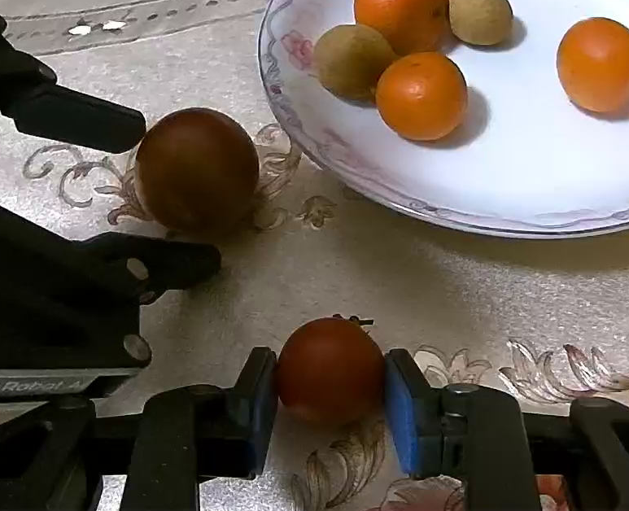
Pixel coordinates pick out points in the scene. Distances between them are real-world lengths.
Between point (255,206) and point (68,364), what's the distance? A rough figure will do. 107 mm
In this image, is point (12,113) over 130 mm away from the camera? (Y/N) Y
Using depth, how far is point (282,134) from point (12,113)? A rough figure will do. 98 mm
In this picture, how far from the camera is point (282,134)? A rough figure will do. 219 mm
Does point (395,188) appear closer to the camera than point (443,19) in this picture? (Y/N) Y
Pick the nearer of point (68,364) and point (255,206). point (68,364)
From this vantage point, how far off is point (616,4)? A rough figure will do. 207 mm
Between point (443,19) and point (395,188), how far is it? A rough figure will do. 78 mm
